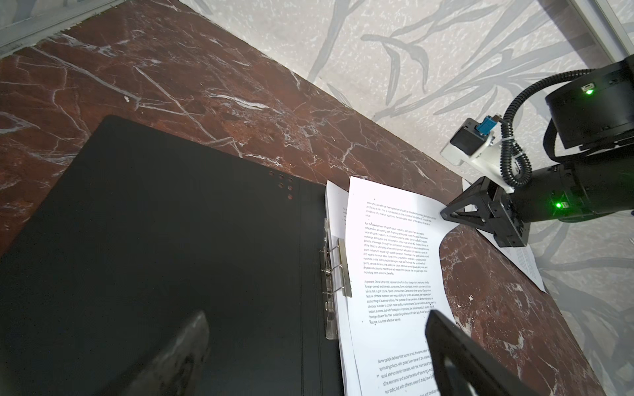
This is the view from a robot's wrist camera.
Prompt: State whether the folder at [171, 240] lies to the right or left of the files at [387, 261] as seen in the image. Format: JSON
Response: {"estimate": "left"}

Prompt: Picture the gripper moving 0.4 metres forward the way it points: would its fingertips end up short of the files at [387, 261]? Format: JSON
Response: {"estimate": false}

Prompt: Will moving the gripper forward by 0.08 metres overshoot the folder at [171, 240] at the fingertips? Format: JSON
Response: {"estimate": false}

